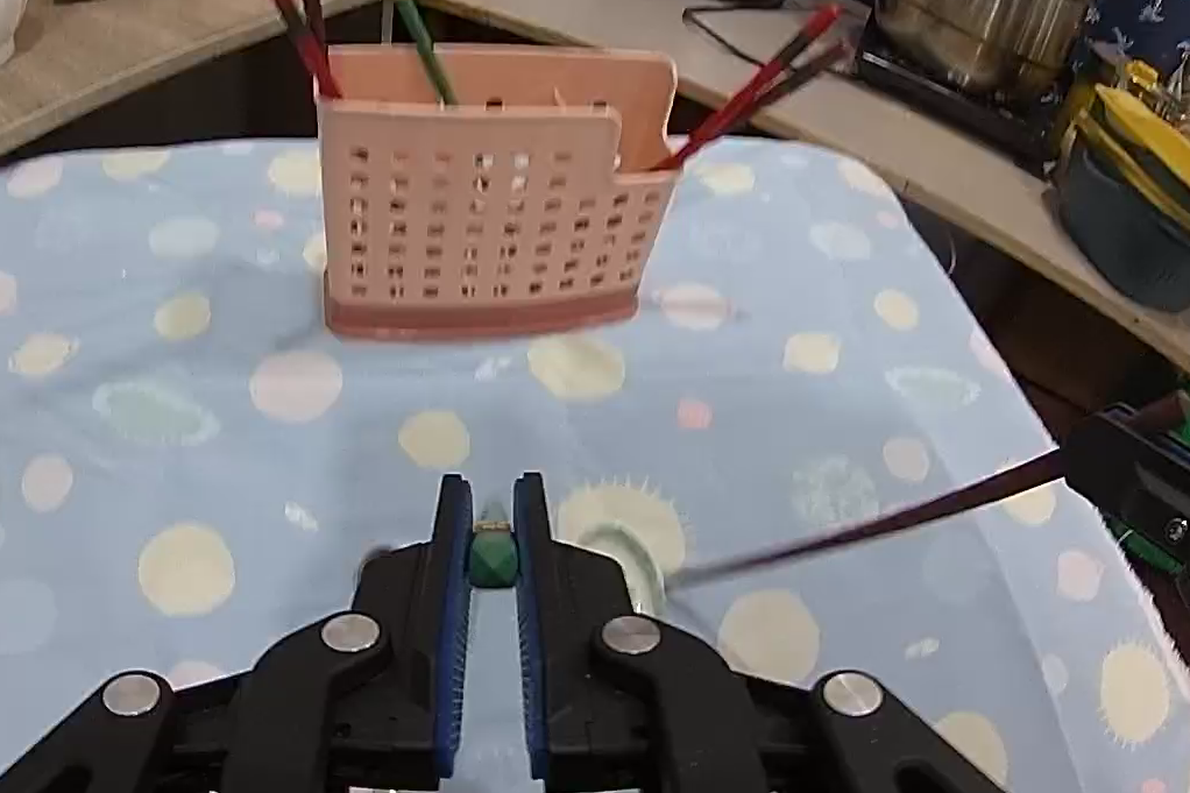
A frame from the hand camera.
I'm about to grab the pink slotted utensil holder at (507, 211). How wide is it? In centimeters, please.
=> 17.9 cm
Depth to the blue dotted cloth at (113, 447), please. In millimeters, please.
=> 321 mm
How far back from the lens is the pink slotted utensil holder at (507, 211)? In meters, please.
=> 0.349 m
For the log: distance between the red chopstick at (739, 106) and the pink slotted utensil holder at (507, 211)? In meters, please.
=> 0.127 m
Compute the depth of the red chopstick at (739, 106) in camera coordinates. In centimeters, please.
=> 32.9 cm
